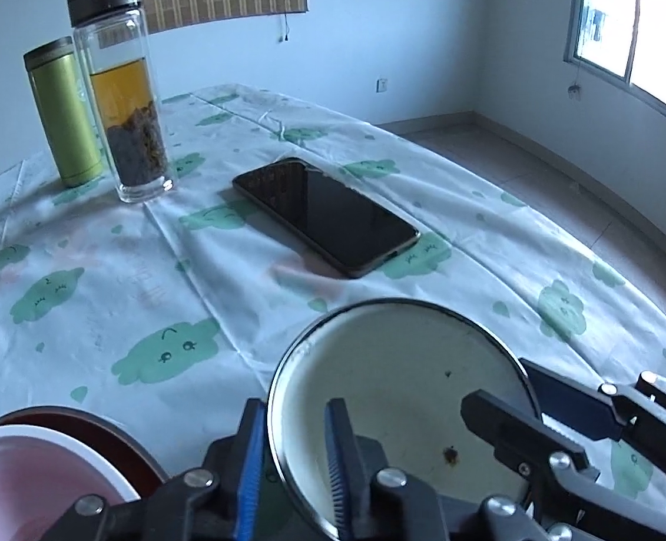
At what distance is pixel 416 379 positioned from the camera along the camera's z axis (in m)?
0.148

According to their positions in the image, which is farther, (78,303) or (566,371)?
(78,303)

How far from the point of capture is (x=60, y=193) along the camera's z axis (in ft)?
1.080

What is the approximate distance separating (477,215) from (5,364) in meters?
0.387

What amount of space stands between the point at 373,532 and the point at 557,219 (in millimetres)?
2281

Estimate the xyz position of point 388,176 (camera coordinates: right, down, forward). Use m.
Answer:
(0.054, -0.090, 0.334)

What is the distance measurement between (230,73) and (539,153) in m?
2.436

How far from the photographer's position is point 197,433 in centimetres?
14.7

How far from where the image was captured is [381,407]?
14.3cm

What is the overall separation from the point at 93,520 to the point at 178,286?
0.183 metres

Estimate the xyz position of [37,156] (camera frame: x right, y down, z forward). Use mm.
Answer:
(-504, -226, 453)

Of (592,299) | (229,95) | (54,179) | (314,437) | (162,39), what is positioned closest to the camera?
(314,437)

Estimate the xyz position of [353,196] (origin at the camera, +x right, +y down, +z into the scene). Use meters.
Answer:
(0.017, -0.061, 0.294)

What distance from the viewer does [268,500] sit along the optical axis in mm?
127

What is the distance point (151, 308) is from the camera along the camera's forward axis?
0.674ft

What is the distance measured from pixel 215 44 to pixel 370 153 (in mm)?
1593

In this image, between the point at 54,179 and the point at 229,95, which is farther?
the point at 229,95

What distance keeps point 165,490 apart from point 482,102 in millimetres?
3465

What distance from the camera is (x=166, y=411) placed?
0.506 feet

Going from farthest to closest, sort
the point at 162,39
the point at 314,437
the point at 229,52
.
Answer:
the point at 229,52 → the point at 162,39 → the point at 314,437

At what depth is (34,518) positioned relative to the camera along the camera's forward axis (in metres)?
0.079

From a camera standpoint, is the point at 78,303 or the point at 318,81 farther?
the point at 318,81

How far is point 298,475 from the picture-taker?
11.0cm
